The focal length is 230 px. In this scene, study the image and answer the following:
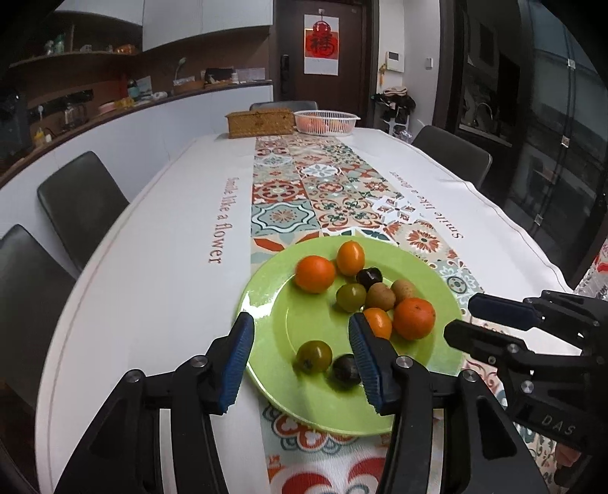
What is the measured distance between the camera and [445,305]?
0.206 metres

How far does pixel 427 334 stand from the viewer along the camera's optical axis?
0.596 ft

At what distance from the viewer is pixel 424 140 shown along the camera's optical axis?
2.348 feet

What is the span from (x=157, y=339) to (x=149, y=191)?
1.409ft

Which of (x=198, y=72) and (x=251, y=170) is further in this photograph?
(x=198, y=72)

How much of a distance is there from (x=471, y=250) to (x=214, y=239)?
0.399m

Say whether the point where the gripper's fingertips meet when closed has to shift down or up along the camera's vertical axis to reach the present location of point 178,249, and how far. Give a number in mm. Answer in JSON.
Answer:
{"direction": "up", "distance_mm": 48}

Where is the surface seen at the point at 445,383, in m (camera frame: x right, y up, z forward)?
(0.056, -0.048, 0.068)

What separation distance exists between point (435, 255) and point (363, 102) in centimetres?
226.5

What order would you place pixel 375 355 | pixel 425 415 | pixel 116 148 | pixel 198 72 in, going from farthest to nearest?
pixel 198 72 → pixel 116 148 → pixel 375 355 → pixel 425 415

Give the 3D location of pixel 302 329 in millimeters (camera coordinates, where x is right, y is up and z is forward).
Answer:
(1, -65, 206)

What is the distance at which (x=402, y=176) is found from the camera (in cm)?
51.0

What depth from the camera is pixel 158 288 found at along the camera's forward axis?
0.247m

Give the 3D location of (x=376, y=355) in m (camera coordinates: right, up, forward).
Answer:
(0.031, -0.040, 0.086)

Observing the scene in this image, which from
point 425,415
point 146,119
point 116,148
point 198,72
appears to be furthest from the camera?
point 198,72

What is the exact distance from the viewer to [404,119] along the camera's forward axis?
168.6 centimetres

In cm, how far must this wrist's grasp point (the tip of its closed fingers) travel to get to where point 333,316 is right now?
9.5

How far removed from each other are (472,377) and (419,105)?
223.4 centimetres

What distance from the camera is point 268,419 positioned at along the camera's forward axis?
0.149 meters

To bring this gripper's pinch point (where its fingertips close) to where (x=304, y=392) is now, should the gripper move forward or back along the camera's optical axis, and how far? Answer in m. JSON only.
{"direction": "forward", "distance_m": 0.024}

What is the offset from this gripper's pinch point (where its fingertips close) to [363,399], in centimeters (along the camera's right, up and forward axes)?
(4.8, -7.3, 2.1)

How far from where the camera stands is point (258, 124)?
0.774 meters

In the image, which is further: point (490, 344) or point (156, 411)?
point (490, 344)

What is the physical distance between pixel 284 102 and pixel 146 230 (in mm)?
1022

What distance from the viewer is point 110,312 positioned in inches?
8.37

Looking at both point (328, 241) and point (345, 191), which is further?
point (345, 191)

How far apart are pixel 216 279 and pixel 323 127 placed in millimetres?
776
